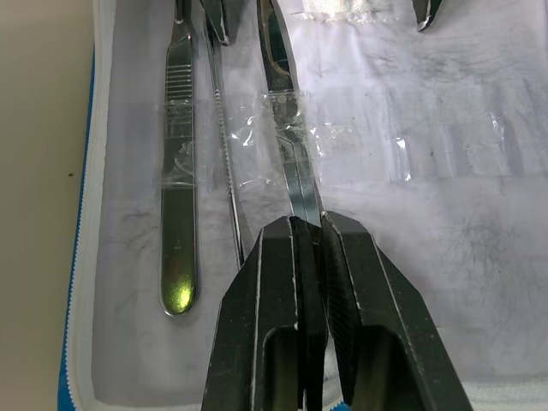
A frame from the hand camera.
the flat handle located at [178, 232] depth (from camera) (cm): 10.1
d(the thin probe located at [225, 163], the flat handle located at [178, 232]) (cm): 2.6
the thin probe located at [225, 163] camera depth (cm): 10.6
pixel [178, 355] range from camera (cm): 9.4
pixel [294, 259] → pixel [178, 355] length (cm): 4.6
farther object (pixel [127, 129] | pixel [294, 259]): pixel [127, 129]
